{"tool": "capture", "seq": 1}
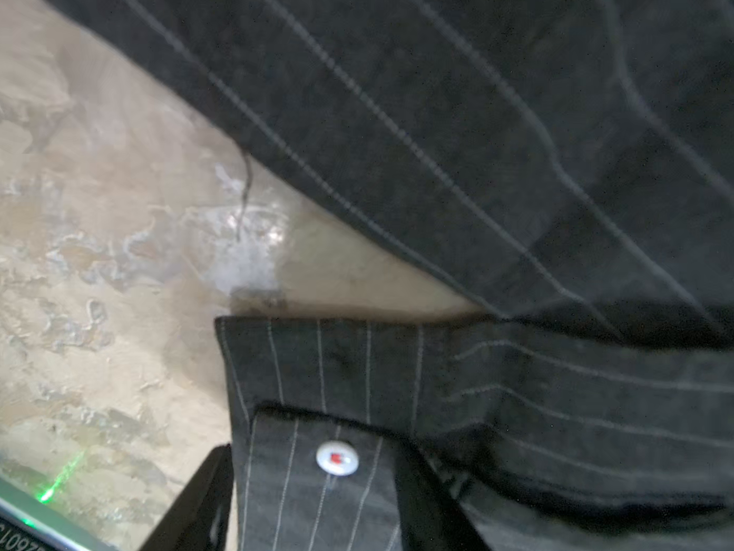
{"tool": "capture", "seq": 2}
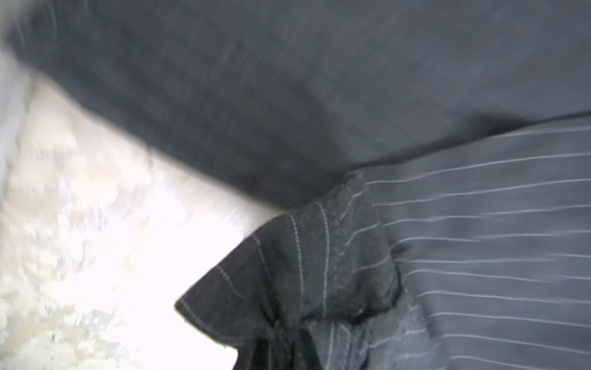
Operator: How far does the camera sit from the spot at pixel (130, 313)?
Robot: 17.9 centimeters
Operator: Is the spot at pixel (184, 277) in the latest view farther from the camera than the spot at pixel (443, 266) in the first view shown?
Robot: Yes
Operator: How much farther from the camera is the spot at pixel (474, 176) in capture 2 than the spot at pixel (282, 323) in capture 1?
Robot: 6.9 centimeters
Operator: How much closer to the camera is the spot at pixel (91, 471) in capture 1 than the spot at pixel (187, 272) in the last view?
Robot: 6.0 centimeters
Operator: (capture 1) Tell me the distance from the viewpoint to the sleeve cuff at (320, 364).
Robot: 8.1 centimeters
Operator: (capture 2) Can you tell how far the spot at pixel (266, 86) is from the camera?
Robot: 14.8 centimeters
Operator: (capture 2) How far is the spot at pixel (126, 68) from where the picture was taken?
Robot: 14.3 centimeters
